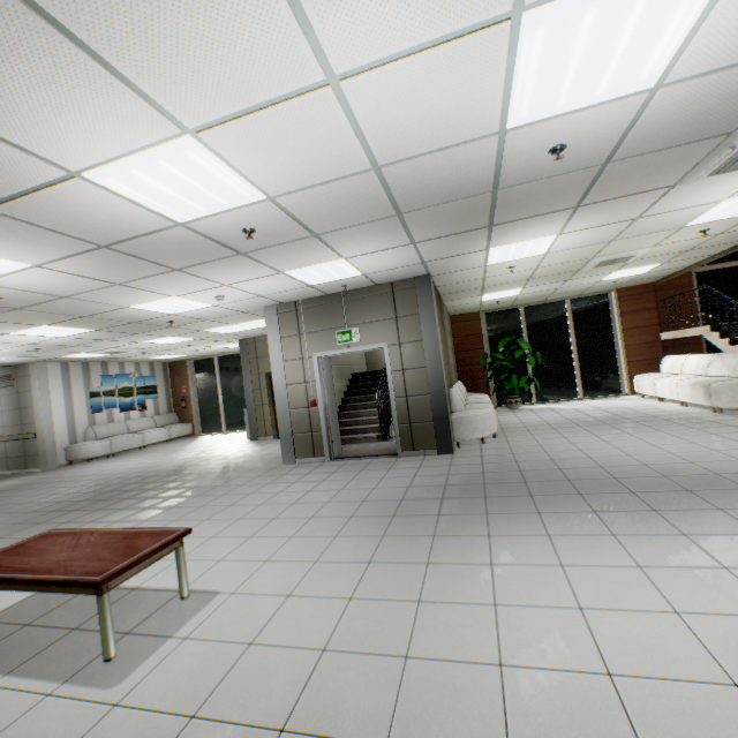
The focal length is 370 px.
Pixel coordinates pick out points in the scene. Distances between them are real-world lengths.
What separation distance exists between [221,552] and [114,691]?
1.65m

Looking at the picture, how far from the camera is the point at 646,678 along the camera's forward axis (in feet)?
5.70

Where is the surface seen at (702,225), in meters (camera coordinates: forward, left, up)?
(5.89, -5.33, 2.29)

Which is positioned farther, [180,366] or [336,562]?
[180,366]

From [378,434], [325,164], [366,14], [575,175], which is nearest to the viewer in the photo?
[366,14]

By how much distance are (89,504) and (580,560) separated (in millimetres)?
7403

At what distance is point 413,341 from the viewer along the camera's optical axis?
22.4ft

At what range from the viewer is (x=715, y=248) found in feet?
25.1

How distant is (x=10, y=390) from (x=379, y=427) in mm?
11709

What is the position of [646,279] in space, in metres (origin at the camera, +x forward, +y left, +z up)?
(10.41, -7.82, 2.52)

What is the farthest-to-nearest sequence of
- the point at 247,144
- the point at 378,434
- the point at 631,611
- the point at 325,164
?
the point at 378,434
the point at 325,164
the point at 247,144
the point at 631,611

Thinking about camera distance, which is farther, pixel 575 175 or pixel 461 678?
pixel 575 175

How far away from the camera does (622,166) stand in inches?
142

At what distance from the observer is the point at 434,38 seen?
6.35 ft

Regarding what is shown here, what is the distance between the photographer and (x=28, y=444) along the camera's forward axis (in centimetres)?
1130

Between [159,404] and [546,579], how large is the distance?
16062 millimetres

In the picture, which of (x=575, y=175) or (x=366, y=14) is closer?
(x=366, y=14)

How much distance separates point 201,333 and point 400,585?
8.99m

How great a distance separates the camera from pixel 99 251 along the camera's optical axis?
13.2 ft

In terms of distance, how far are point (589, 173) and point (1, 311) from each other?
8.21 metres

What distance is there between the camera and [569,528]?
3.30m

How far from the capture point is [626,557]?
274 cm

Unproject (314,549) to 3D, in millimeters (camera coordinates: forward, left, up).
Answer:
(3535, 525, -1729)
